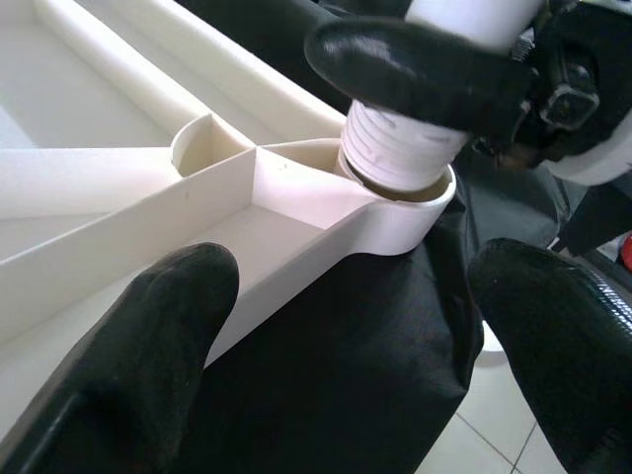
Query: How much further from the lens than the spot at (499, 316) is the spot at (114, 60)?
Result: 17.0 cm
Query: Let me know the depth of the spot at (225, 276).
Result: 9.0 cm
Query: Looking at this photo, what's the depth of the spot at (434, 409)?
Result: 18.0 cm
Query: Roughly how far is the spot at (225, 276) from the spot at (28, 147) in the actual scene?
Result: 19.5 cm
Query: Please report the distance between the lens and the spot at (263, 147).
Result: 20.2 cm
